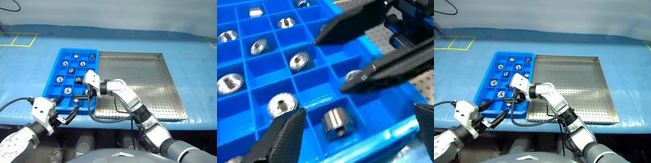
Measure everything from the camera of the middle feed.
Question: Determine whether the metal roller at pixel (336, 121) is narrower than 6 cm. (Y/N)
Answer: Y

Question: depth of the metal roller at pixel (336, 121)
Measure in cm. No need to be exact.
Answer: The metal roller at pixel (336, 121) sits about 20 cm away.

